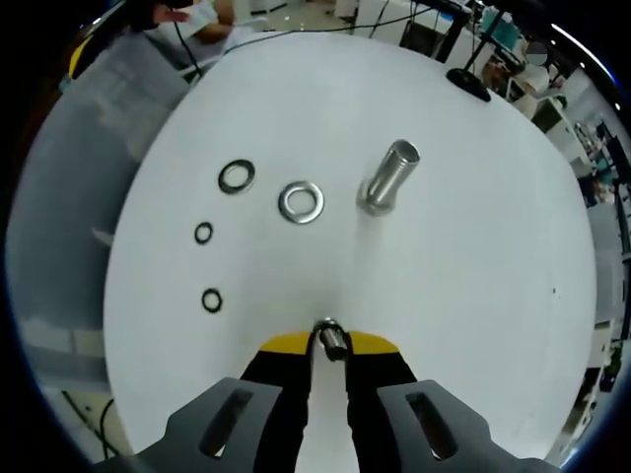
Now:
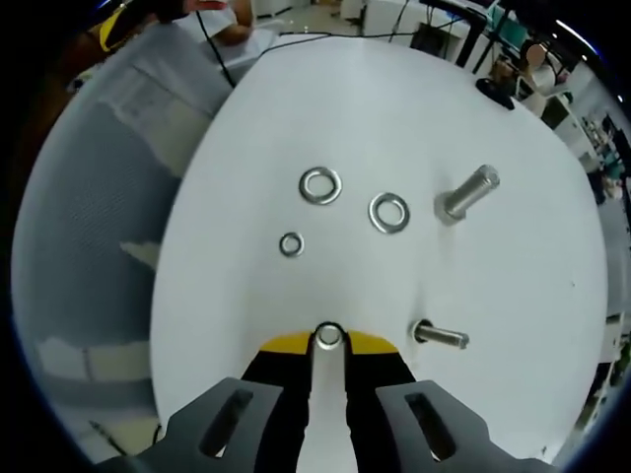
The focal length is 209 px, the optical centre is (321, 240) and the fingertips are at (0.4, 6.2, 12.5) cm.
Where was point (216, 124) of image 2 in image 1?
[169, 124]
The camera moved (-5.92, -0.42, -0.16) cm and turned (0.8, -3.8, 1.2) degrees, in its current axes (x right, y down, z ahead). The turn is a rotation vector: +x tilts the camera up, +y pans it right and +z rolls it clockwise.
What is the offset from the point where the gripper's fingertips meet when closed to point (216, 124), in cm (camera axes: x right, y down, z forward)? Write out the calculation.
Same point in image 1: (169, 124)
Lens distortion: too large to triangulate
Estimated depth ≈ 19.6 cm
Right of the camera ≈ -12.4 cm
Down from the camera ≈ -13.7 cm
Offset = (right, down, depth) - fingertips = (-12.4, -13.7, 19.6) - (0.4, 6.2, 12.5) = (-12.8, -19.9, 7.1) cm
Is that point where the fingertips would close? no
